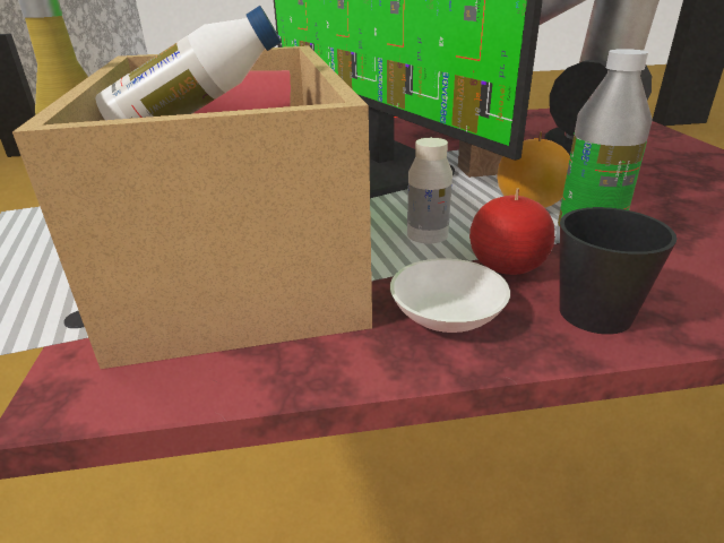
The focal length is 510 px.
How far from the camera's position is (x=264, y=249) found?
34.9cm

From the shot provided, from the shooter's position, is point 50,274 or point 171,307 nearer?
point 171,307

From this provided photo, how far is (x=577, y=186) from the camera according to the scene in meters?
0.477

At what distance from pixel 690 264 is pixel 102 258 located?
0.491m

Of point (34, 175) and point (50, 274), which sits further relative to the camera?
point (50, 274)

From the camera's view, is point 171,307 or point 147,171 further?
point 171,307

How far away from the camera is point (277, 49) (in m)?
0.553

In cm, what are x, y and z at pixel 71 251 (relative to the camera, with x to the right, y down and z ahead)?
(-18.2, -1.2, 32.2)

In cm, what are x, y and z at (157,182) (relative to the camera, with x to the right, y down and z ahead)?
(-12.4, -5.4, 31.2)

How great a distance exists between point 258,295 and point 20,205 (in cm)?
252.9

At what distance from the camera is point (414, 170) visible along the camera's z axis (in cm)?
49.5

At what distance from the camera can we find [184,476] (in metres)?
1.072

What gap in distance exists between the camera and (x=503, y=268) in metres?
0.443

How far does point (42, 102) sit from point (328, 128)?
0.981ft

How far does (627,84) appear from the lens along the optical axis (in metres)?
0.430

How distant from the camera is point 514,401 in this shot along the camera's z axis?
355 millimetres

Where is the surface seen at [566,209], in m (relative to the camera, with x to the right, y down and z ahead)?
(0.198, -0.060, 0.497)

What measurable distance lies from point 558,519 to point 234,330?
2.830 ft

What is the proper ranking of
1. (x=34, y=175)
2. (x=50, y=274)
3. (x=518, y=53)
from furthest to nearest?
(x=50, y=274) > (x=518, y=53) > (x=34, y=175)

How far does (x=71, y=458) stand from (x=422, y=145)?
1.220ft

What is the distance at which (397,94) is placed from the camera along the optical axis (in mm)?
608

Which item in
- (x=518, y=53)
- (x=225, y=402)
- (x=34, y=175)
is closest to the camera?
(x=34, y=175)

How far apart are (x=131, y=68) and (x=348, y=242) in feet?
1.132
